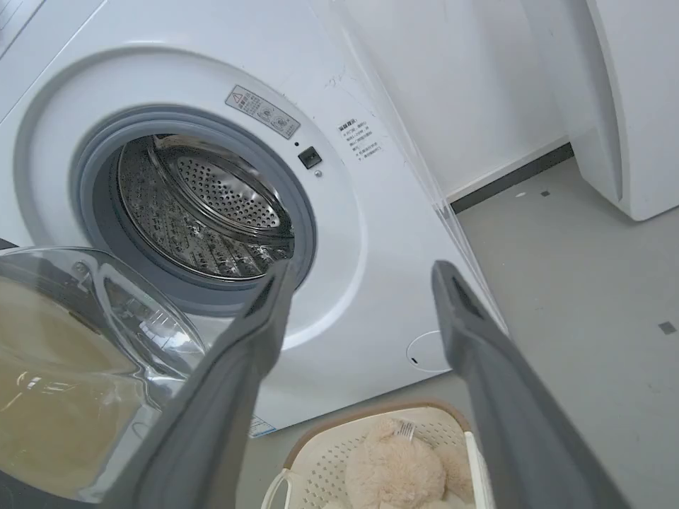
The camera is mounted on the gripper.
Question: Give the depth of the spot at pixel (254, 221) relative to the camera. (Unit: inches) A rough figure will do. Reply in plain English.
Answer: From the viewpoint of this photo, the spot at pixel (254, 221) is 37 in away.

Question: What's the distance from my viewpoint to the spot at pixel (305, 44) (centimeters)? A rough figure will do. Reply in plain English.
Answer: The spot at pixel (305, 44) lies at roughly 34 cm from the camera.

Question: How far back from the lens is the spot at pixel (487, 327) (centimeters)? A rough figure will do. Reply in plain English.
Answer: From the lens, the spot at pixel (487, 327) is about 9 cm away.

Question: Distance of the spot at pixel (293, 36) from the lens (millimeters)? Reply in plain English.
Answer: The spot at pixel (293, 36) lies at roughly 340 mm from the camera.

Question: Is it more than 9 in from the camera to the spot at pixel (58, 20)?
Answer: Yes

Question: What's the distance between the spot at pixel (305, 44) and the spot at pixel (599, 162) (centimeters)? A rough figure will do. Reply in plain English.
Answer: The direct distance between the spot at pixel (305, 44) and the spot at pixel (599, 162) works out to 61 cm.

